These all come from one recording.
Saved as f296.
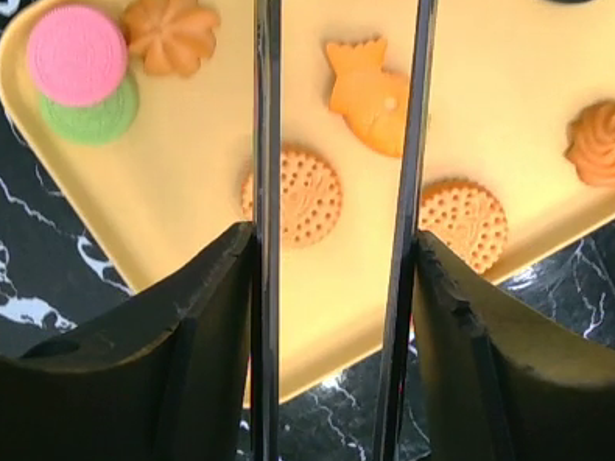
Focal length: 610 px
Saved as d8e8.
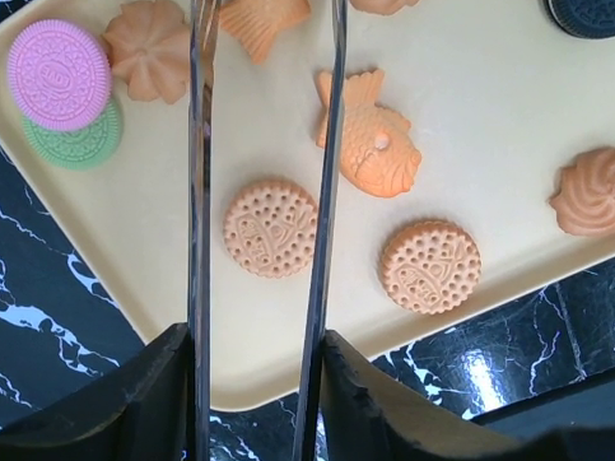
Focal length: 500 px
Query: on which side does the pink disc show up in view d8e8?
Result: Left
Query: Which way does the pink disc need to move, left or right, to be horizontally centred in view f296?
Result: Right
